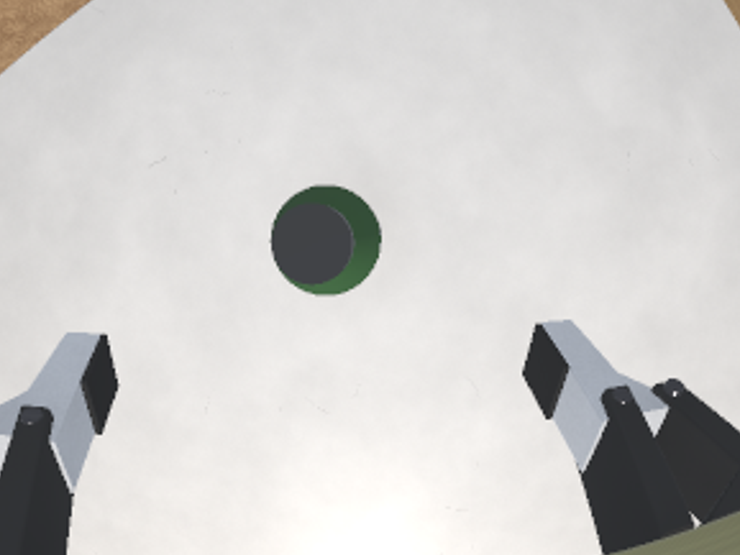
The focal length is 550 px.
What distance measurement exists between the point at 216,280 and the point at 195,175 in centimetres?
7.4

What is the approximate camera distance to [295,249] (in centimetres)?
19.9

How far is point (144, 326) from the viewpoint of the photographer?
369 millimetres

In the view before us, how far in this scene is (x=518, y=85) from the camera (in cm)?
34.8

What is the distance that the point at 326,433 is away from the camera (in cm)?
37.3

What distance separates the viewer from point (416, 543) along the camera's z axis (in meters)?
0.38

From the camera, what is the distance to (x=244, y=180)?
358 millimetres

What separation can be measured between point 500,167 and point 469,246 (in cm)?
5.6

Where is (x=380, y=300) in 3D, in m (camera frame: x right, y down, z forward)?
(0.007, 0.015, 0.363)

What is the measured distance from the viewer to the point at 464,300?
362mm

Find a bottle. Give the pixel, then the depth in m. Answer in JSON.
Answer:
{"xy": [326, 239], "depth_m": 0.199}

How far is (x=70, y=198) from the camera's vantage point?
36.2cm

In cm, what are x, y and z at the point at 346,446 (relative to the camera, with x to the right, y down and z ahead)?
(-1.4, 11.8, 37.3)
